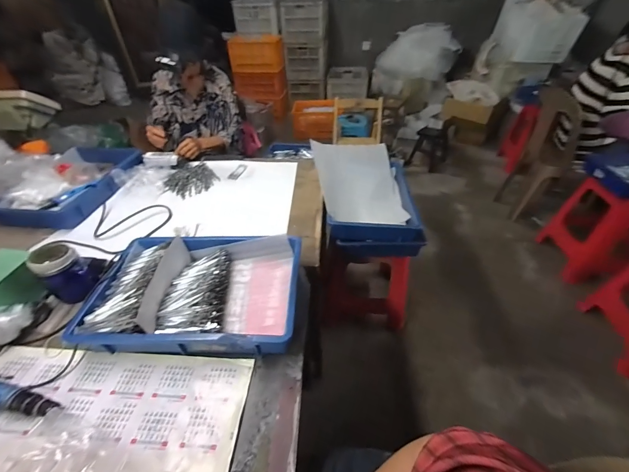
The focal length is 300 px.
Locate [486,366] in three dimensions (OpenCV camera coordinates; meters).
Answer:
(0.731, 0.553, 1.254)

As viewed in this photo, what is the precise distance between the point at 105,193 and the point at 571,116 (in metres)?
2.276

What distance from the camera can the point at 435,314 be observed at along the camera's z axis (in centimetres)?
145.1

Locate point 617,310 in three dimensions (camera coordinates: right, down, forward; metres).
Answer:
(1.385, 0.340, 1.351)

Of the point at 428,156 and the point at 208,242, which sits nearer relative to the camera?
the point at 208,242

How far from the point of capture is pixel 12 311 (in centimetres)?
65.1

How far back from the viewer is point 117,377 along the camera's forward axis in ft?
1.887

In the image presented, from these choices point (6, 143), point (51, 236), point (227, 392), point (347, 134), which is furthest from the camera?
point (347, 134)

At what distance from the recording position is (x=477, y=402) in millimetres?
1198

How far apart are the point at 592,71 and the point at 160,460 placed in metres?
2.393

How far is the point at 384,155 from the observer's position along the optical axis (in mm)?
1257

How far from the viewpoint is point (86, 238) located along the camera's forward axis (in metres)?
0.925

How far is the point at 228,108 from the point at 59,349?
114.7 centimetres

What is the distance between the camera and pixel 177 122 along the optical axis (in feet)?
4.701

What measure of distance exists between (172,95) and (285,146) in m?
0.585

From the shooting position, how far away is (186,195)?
3.530 feet

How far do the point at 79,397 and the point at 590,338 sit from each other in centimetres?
203.2

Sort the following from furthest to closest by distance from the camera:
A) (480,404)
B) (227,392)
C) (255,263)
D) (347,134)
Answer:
(347,134) > (480,404) > (255,263) > (227,392)

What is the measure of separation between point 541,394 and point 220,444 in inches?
50.63

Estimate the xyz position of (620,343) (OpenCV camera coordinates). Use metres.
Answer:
(1.377, 0.485, 1.328)

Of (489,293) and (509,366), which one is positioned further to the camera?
(489,293)

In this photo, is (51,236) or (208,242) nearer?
(208,242)

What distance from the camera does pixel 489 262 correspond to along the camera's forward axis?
2.008 meters
